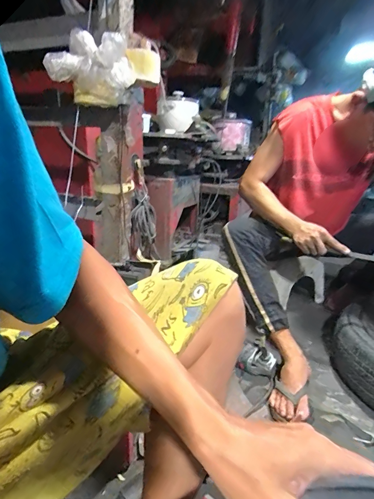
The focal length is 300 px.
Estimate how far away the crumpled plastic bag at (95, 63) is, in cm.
56.3
